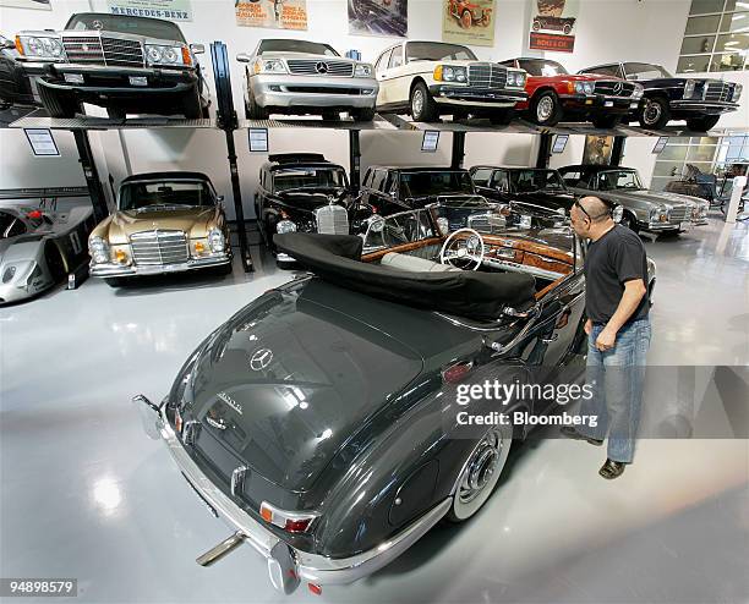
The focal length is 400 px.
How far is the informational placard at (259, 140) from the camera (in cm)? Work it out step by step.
Opposite edges: (258, 128), (258, 152)
Physical size: about 38.9 cm
Apparent size = 152 - 128 = 24 px
Distance from the camera = focal length * physical size / apparent size = 400 * 38.9 / 24 = 648.3 cm
